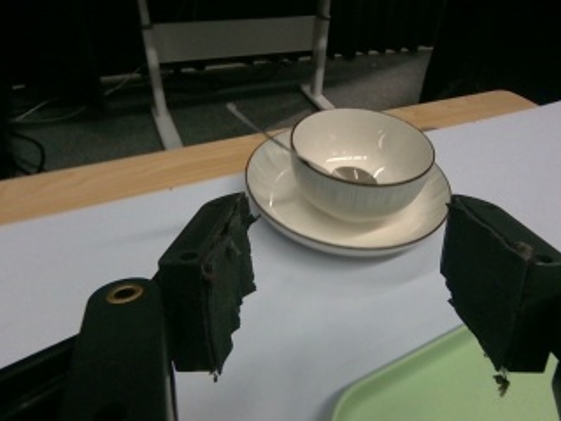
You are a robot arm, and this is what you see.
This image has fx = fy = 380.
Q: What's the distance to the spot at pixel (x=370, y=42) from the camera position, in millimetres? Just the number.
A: 2333
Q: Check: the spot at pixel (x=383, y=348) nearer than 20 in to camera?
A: Yes
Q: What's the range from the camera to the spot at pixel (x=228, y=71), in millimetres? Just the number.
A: 2136
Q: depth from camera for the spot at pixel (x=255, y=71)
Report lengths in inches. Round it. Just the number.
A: 85
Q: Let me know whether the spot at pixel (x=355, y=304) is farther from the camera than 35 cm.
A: No
